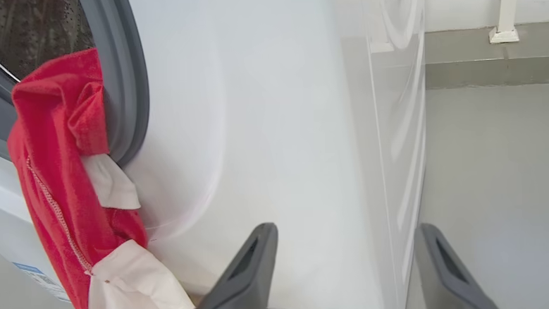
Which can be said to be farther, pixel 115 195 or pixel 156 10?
pixel 115 195

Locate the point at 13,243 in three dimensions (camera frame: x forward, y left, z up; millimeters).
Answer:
(514, 356, -124)

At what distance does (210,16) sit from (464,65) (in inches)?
34.85

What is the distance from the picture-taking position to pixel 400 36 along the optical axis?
330 mm

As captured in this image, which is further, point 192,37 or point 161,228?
point 161,228

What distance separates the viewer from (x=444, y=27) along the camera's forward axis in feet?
3.465

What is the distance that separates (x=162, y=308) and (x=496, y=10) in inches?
44.44

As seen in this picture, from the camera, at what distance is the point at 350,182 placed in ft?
0.705

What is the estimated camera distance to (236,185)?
25.8 centimetres

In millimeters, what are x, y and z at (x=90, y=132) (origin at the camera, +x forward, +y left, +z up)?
(279, 132, 14)

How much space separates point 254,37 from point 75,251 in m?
0.241

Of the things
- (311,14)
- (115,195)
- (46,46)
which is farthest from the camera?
(46,46)

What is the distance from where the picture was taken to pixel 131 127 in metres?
0.288

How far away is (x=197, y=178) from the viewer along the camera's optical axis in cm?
29.2

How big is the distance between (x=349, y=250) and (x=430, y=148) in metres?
0.558

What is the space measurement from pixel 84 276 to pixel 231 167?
0.599ft

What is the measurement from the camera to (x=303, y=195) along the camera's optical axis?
0.238 m

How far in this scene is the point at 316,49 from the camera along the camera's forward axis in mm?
174

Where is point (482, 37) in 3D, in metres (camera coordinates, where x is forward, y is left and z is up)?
(0.976, -0.603, 0.346)

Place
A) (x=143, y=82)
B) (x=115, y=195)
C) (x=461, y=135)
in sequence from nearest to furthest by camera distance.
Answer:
(x=143, y=82)
(x=115, y=195)
(x=461, y=135)

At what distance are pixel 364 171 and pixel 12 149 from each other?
295mm

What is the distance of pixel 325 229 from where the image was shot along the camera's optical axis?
0.251 meters

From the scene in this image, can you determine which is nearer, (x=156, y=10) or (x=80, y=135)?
(x=156, y=10)
